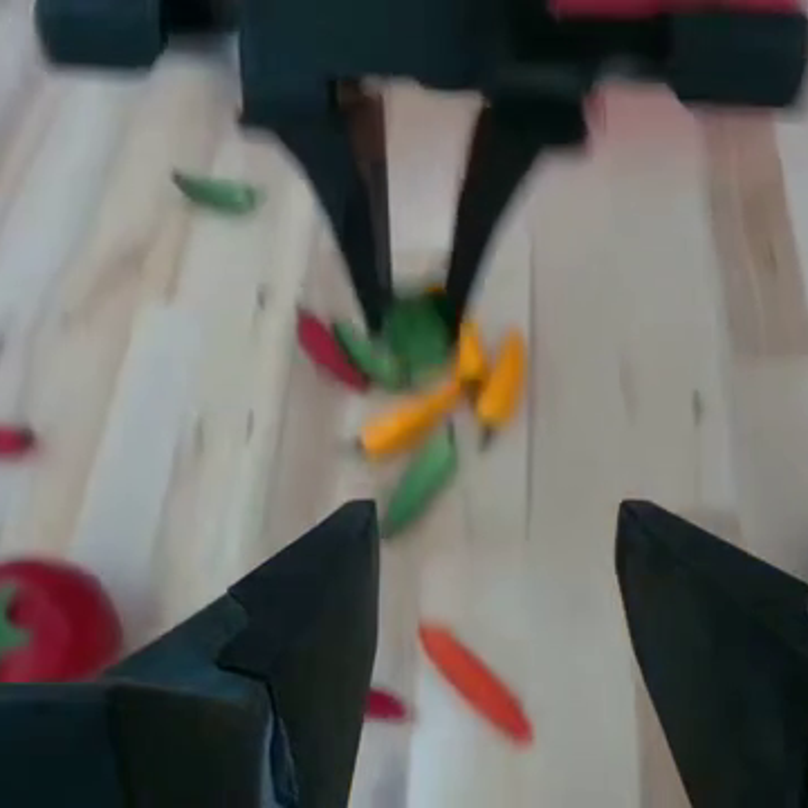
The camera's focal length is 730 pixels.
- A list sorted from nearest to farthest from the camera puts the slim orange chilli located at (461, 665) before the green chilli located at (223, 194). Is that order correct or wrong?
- Correct.
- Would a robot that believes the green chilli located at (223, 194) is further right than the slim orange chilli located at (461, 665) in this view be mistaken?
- Yes.
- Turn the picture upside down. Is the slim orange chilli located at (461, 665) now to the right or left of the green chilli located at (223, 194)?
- Left.
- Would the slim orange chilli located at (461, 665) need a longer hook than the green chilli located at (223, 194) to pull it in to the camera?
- No.
